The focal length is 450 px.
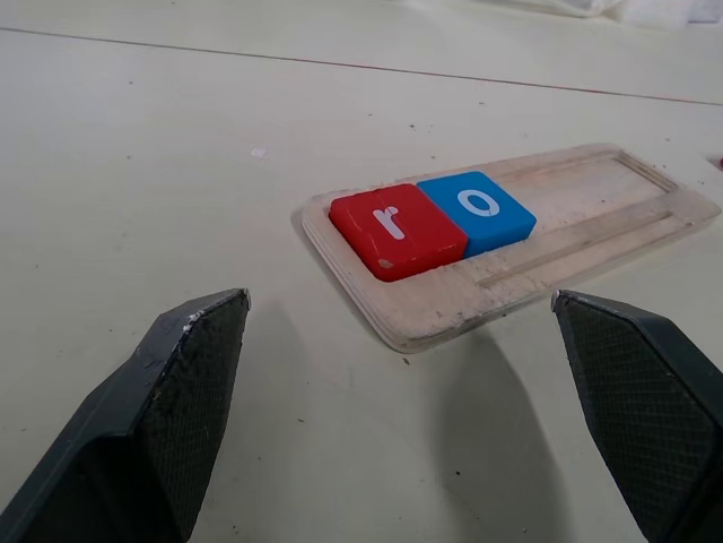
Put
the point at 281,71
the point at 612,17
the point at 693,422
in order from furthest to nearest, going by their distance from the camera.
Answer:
1. the point at 612,17
2. the point at 281,71
3. the point at 693,422

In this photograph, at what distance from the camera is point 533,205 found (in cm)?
17.2

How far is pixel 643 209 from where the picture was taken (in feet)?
0.600

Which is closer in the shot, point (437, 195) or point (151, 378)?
point (151, 378)

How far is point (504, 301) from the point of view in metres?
0.127

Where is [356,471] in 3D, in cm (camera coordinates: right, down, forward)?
(-0.1, 4.0, 9.0)

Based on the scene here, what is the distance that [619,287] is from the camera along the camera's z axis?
0.479ft

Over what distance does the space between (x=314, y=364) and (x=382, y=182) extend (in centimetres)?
8.0

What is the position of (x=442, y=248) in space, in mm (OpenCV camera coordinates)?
(23, -7, 131)

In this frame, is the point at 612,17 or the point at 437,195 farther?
the point at 612,17

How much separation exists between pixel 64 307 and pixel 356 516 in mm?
82

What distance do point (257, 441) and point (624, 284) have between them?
12.7cm

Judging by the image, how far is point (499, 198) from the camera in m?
0.155

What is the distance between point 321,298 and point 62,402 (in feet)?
0.204

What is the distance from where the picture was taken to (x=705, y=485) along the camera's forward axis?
0.059 meters

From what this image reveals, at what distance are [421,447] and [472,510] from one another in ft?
0.050

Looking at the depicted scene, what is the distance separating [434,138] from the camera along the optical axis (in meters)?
0.192

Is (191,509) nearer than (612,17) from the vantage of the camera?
Yes

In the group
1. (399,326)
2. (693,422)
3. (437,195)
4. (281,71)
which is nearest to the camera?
(693,422)

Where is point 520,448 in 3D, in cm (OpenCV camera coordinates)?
(3.5, 3.9, 9.9)

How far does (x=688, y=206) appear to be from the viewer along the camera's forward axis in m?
0.190

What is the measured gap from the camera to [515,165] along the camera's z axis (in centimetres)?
18.7

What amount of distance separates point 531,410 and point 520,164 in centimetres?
11.7
